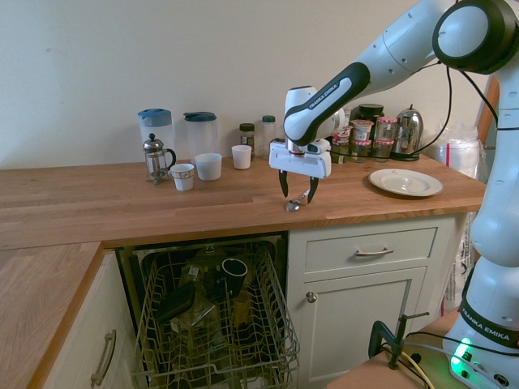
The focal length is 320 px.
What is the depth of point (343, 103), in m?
0.70
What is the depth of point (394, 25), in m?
0.62
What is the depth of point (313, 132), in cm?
77.3
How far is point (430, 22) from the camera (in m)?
0.57
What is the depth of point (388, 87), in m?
0.68
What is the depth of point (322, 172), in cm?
93.8
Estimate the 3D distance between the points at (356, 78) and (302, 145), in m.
0.21
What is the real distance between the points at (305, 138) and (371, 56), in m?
0.23
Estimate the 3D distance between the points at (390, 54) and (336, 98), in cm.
12.9
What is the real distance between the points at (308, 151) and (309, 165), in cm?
5.0
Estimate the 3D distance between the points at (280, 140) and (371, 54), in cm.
39.3
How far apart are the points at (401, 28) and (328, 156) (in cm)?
39.1
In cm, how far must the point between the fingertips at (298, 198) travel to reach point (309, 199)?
4.8
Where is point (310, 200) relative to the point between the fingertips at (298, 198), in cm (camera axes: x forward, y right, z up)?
-3.5, 3.6, -0.5
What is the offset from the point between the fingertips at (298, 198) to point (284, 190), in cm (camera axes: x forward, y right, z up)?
0.7, -4.4, 2.6
